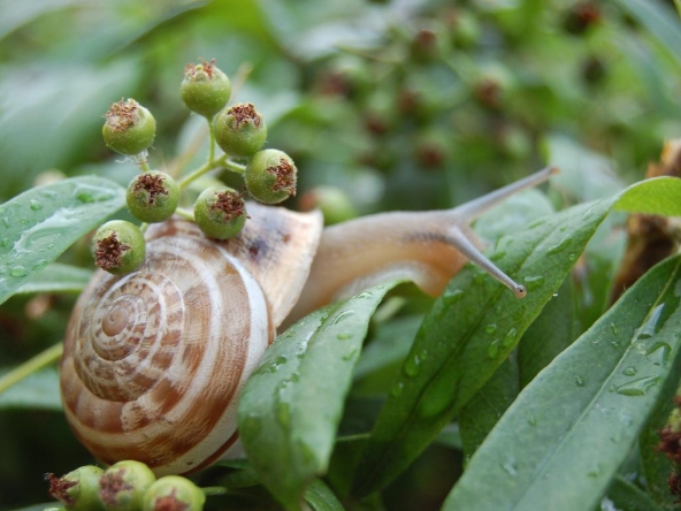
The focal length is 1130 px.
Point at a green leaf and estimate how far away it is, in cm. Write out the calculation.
Location: (472, 337)
Edge pixels: (354, 489), (605, 199)
Size in pixels = sqrt((605 - 354)^2 + (489 - 199)^2) = 384 px
Real size ≈ 3.2 cm
Depth = focal length * real size / size in pixels = 1130 * 3.2 / 384 = 9.4 cm
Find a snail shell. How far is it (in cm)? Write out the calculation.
Location: (181, 338)
Edge pixels: (89, 449), (289, 212)
Size in pixels = sqrt((289 - 89)^2 + (449 - 212)^2) = 310 px
Real size ≈ 2.6 cm
Depth = focal length * real size / size in pixels = 1130 * 2.6 / 310 = 9.5 cm
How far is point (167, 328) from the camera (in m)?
0.094
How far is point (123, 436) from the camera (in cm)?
9.3
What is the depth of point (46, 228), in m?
0.093
